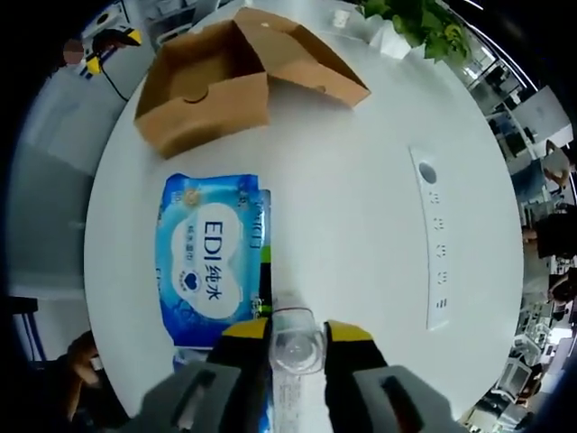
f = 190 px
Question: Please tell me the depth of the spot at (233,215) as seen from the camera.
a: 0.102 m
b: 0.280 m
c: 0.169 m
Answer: c

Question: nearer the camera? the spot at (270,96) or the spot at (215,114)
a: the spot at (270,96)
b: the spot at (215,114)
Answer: b

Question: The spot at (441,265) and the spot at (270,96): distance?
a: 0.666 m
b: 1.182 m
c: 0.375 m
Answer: c

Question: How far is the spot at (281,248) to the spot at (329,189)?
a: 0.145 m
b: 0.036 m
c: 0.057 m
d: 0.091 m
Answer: d

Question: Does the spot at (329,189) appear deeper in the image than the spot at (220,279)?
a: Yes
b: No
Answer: a

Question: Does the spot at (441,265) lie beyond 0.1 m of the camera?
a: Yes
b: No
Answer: a

